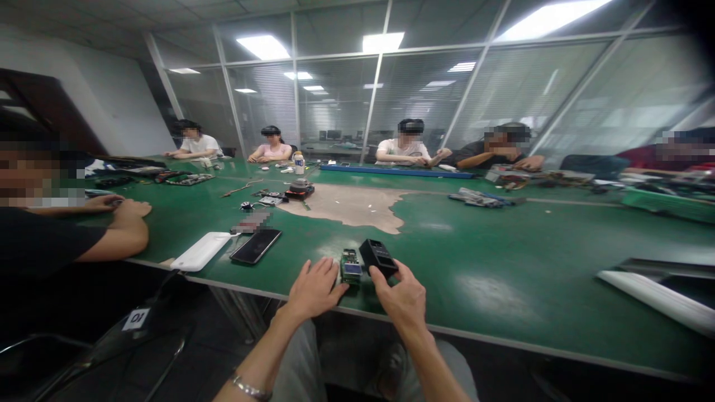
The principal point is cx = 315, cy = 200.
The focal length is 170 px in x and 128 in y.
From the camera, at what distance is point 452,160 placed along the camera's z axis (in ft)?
6.945

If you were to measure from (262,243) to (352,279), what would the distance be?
0.274m

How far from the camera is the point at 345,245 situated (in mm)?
515

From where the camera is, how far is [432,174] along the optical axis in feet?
4.312

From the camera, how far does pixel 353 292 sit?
0.373 metres

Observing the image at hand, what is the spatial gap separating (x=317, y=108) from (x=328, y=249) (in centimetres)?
860.6

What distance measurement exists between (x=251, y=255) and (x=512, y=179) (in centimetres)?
163.0

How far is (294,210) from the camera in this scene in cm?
72.9

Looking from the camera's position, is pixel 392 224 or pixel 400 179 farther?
pixel 400 179

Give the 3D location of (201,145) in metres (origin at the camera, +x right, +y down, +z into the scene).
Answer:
(-1.631, -1.040, 2.480)

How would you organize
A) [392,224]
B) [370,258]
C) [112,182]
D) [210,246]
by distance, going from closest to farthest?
[370,258]
[210,246]
[392,224]
[112,182]

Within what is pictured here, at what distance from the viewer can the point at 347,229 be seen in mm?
601

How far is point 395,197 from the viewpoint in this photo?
3.056 feet

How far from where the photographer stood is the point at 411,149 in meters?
1.725

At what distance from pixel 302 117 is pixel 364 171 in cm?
748.1

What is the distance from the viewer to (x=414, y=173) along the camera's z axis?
4.338 feet

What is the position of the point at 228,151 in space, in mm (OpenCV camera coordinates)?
(-1455, -1078, 2878)

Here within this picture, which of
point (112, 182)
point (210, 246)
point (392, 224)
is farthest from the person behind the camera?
point (112, 182)

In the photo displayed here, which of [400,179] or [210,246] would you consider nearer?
[210,246]

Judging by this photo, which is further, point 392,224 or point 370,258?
point 392,224

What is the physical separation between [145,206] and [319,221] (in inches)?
29.93

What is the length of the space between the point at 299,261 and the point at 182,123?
296.4cm

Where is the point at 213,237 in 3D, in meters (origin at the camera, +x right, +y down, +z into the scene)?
(-0.295, 0.142, 0.498)
